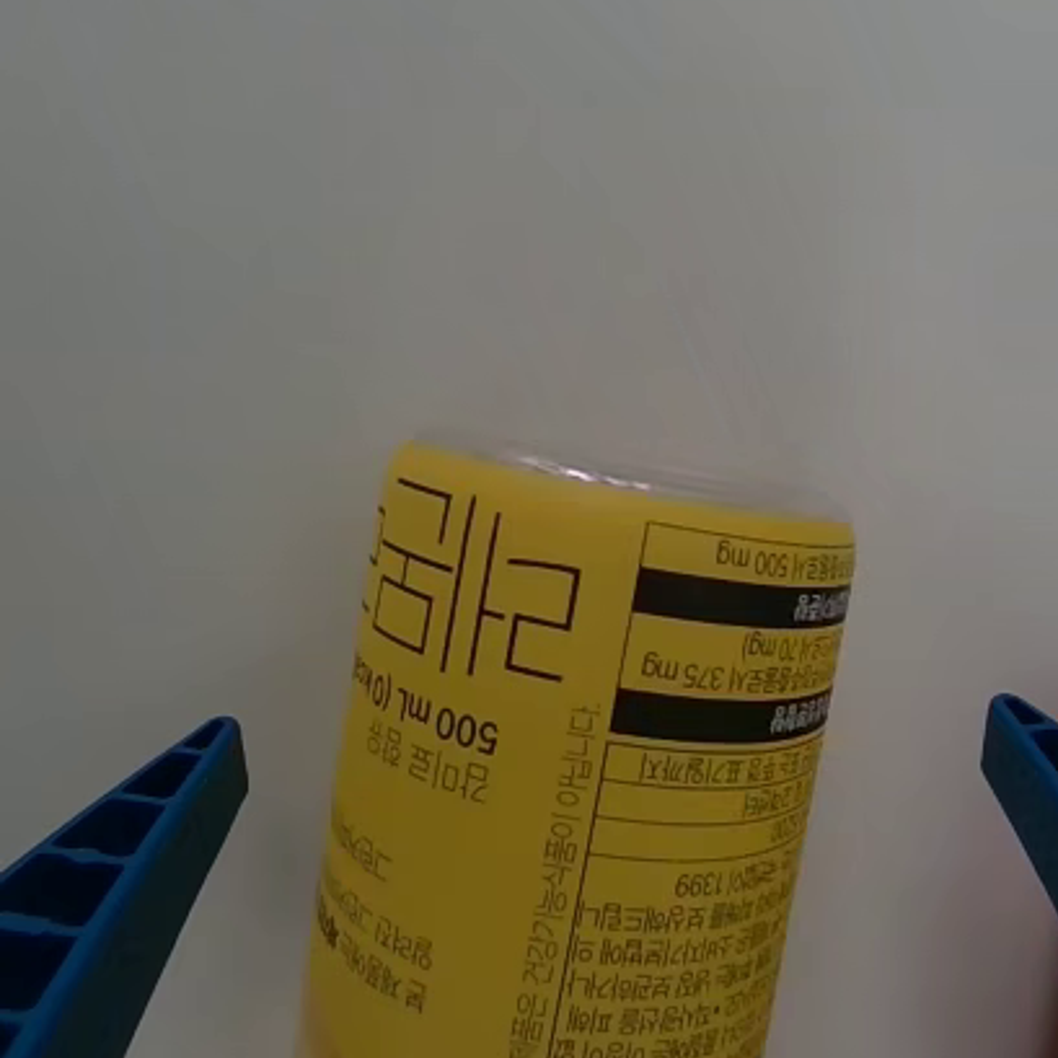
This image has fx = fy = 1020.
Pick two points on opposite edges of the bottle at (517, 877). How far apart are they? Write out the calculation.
Real size ≈ 5.8 cm
Edges: (324, 846), (786, 920)
Apparent size = √((786 − 324)² + (920 − 846)²) = 468 px
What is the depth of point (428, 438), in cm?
16.3
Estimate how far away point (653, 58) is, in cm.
17.0
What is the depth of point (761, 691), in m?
0.114
